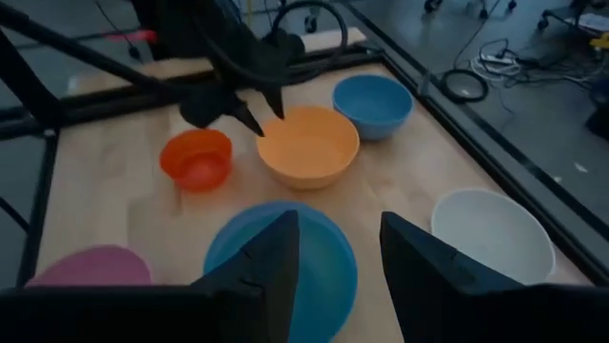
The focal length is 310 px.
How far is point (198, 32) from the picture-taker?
11.38 inches

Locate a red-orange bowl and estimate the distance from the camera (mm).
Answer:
(196, 158), 552 mm

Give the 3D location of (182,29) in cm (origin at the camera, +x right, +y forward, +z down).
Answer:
(-11.6, 28.4, -13.3)

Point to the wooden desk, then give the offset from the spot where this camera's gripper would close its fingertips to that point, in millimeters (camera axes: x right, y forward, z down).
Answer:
(114, 181), offset (-342, 420, -5)

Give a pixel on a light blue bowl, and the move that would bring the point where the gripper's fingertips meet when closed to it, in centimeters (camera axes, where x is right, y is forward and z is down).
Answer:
(314, 257), offset (-0.2, 26.0, 8.2)

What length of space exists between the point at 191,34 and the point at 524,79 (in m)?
2.38

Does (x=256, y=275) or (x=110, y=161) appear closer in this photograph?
(x=256, y=275)

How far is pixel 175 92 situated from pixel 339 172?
0.41m

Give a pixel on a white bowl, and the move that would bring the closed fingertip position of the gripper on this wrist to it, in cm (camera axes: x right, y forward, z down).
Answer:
(492, 234), offset (26.0, 34.1, 7.1)

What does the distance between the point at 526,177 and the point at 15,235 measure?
184.1 centimetres

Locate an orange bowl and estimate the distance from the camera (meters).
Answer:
[307,145], 0.585 meters

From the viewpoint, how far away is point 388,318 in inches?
15.63

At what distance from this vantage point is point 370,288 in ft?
1.38

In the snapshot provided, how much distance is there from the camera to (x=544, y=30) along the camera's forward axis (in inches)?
96.58

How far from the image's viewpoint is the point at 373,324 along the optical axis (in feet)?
1.29

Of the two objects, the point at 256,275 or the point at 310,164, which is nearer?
the point at 256,275

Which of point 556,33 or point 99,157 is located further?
point 556,33

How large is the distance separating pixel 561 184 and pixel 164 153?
1.76 meters

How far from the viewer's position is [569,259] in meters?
0.45

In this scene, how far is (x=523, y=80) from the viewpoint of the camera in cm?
202.7

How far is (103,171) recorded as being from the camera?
21.44 inches

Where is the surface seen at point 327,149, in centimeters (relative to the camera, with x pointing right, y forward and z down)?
(3.8, 57.8, -4.5)

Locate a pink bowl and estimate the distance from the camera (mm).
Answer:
(90, 267), 380 mm
